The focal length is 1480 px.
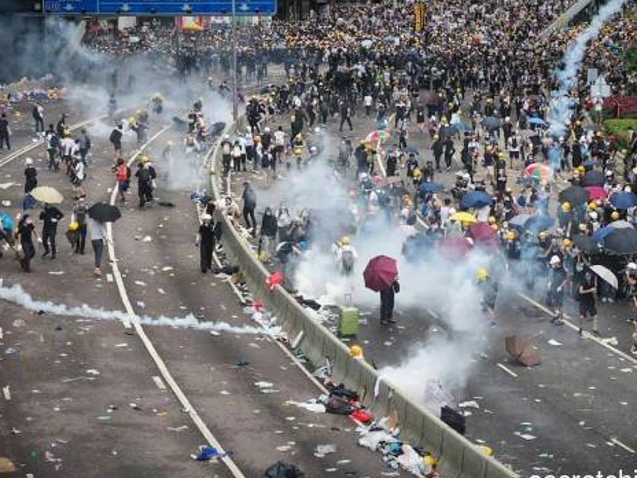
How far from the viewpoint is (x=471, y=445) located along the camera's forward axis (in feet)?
72.1

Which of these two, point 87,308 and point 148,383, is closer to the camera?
point 148,383

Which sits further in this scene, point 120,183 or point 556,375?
point 120,183

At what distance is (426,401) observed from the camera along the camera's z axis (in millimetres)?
25916

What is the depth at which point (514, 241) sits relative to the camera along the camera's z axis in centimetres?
3709

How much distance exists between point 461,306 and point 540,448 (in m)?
9.93

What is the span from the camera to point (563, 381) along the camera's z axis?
2906 cm

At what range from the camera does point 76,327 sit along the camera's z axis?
31176 millimetres

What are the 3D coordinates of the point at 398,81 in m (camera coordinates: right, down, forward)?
(3.66, -7.17, 67.69)

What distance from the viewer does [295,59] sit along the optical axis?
78.6m

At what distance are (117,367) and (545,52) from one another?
50.0 meters

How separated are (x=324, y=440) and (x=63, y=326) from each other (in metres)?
8.73

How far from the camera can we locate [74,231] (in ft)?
124

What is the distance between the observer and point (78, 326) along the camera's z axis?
3132 centimetres

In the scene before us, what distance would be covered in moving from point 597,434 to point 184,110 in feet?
136

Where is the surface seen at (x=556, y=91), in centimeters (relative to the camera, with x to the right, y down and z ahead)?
(1076, -667, 6686)

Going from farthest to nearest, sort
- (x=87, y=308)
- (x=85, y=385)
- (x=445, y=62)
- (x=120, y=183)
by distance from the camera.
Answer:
(x=445, y=62) > (x=120, y=183) > (x=87, y=308) > (x=85, y=385)

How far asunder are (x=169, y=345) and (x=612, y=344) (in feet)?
31.0

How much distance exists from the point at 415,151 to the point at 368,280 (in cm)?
1893

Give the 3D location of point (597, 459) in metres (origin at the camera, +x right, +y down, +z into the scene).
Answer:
(4.58, 3.62, 24.26)

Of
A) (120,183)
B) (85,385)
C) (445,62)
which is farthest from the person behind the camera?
(445,62)

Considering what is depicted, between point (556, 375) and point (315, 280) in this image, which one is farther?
point (315, 280)

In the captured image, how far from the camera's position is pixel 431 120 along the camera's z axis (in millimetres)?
61169
